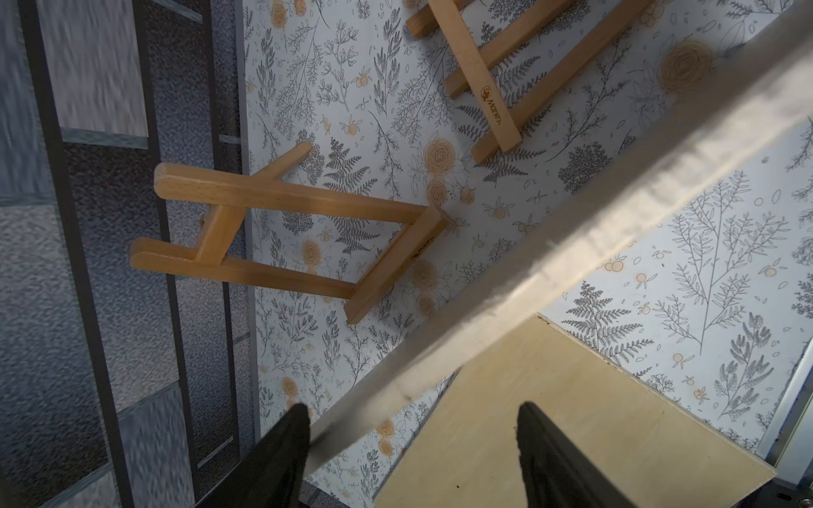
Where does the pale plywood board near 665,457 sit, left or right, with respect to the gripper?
right
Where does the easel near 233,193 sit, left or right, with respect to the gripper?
left
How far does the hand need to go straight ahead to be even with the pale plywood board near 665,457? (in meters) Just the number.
0.125
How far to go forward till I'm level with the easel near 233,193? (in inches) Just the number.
5.4
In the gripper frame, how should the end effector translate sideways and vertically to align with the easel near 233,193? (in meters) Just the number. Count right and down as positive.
[-0.127, -0.031]
